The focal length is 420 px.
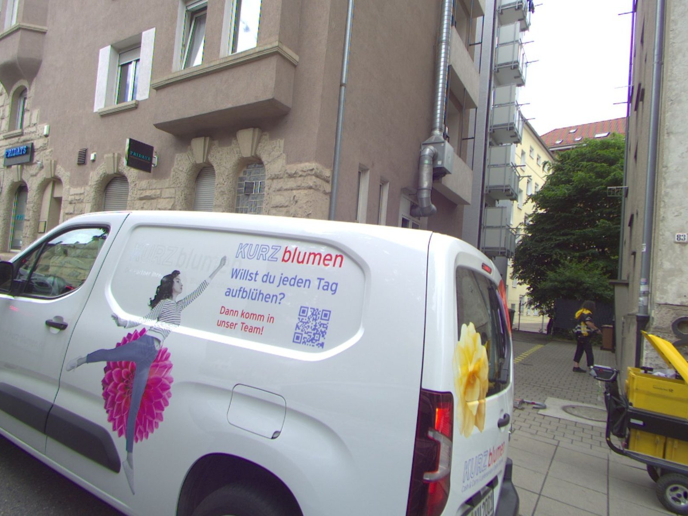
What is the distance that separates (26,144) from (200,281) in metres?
15.8

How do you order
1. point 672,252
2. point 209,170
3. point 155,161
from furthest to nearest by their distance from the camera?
point 155,161 → point 209,170 → point 672,252

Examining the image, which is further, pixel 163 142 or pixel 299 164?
pixel 163 142

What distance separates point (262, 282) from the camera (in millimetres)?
1876

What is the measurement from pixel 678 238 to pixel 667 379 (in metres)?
1.73

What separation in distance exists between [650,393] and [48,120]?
16.3m

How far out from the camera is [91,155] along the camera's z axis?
1187cm

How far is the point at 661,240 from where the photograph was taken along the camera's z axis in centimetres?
494

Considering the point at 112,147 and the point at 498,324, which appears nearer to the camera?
the point at 498,324

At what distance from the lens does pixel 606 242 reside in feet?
67.9

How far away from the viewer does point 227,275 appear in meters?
2.05

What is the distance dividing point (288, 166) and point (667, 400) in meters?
6.42

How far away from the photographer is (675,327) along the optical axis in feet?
15.4

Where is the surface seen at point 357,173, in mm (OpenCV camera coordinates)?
(280, -1676, 8838)

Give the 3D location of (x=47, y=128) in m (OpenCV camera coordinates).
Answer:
(-9.28, -3.88, 13.33)

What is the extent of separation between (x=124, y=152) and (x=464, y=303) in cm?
1156

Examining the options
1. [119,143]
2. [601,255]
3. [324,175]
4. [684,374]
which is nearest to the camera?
[684,374]

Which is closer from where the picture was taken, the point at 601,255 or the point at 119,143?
the point at 119,143

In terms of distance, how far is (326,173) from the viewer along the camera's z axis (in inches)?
312

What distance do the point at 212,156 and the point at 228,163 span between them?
0.59 meters

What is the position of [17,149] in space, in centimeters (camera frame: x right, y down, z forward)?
(-1076, -343, 1400)

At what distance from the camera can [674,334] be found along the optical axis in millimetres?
4681

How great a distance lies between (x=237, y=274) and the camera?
6.63 feet
